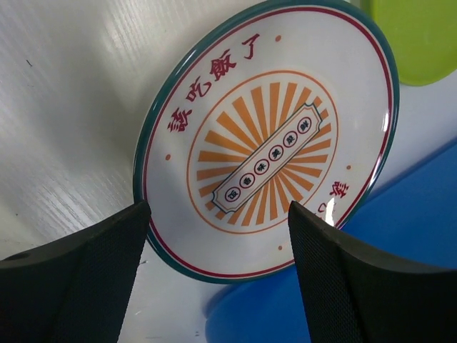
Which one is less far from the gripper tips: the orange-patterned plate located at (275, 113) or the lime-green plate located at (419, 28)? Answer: The orange-patterned plate — that one's closer.
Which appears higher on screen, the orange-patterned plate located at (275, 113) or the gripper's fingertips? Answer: In the frame, the orange-patterned plate located at (275, 113) appears higher than the gripper's fingertips.
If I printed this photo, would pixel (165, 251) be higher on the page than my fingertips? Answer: No.
